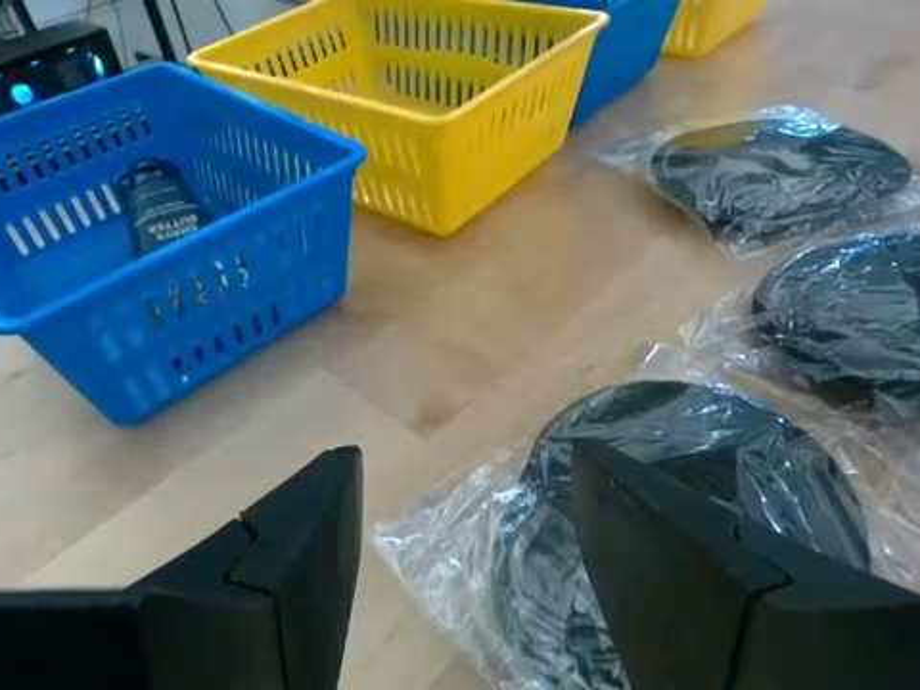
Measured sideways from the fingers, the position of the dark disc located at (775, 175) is 13.7 centimetres right.
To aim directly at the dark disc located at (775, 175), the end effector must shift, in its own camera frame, up.
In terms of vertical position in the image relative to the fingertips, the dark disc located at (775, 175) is further up.
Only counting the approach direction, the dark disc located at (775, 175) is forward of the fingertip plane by 15.9 centimetres.
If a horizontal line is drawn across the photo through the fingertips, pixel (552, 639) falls below it.
